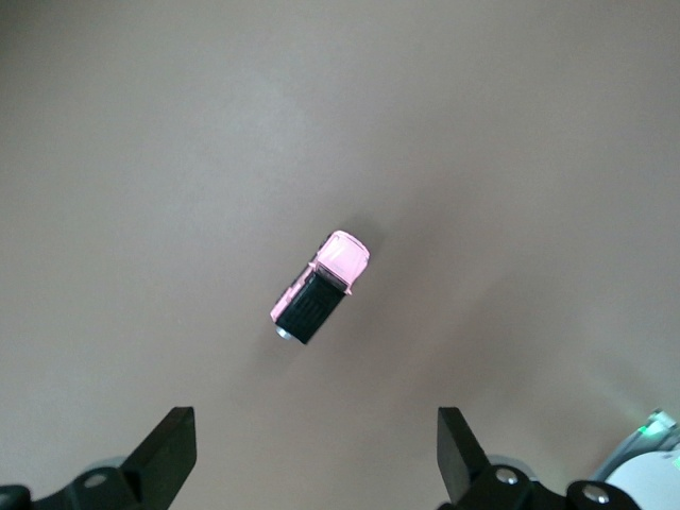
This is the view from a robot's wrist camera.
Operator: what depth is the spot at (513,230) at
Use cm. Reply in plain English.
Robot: Looking through the camera, the spot at (513,230) is about 48.3cm away.
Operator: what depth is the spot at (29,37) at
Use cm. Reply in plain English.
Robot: Looking through the camera, the spot at (29,37) is about 39.7cm away.
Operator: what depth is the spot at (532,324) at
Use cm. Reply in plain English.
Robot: Looking through the camera, the spot at (532,324) is about 50.7cm away.
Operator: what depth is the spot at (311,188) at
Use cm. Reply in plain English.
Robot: Looking through the camera, the spot at (311,188) is about 45.2cm away.
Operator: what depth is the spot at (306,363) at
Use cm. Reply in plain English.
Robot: Looking through the camera, the spot at (306,363) is about 48.8cm away.
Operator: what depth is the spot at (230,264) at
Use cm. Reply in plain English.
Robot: Looking through the camera, the spot at (230,264) is about 45.8cm away.
